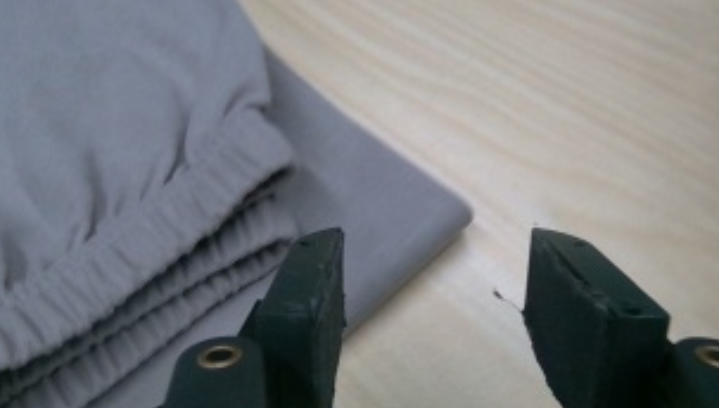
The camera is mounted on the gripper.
<question>In this picture, how far from the camera is pixel 679,311? (in millimetres)</question>
<answer>157</answer>
<question>What is the distance between the camera and the garment seen at 67,129? (in millimetres)</question>
<answer>193</answer>
<question>Estimate the camera's range to pixel 110,240. (in millimetres)</question>
<answer>157</answer>
